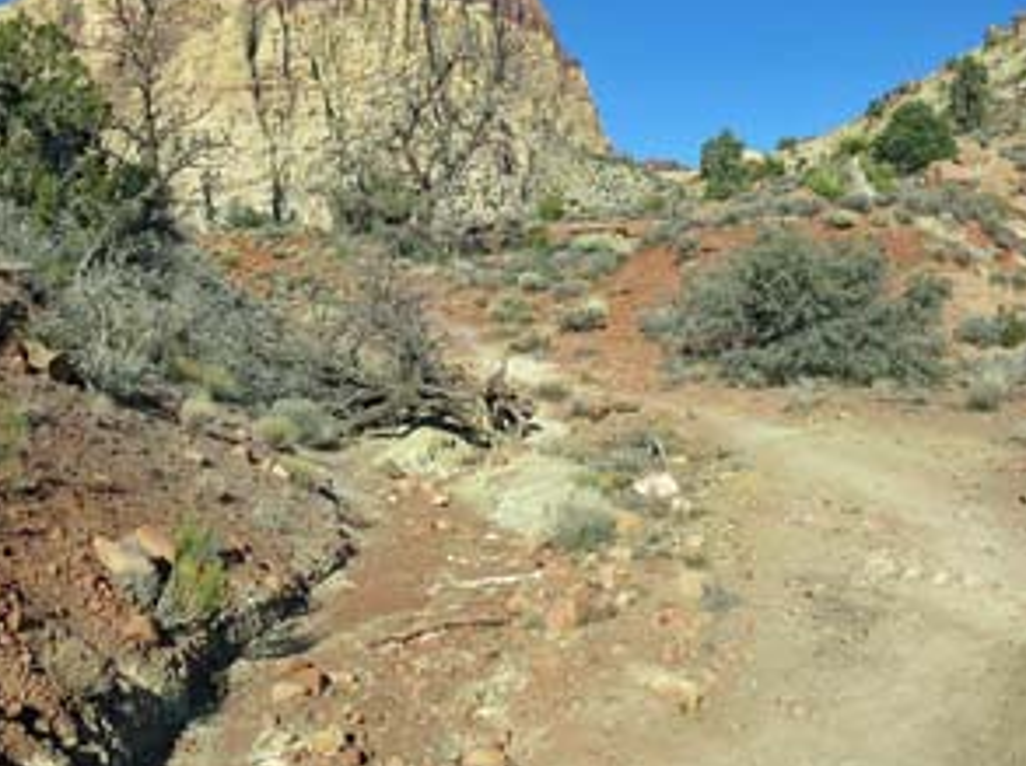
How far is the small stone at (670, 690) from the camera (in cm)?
581.6
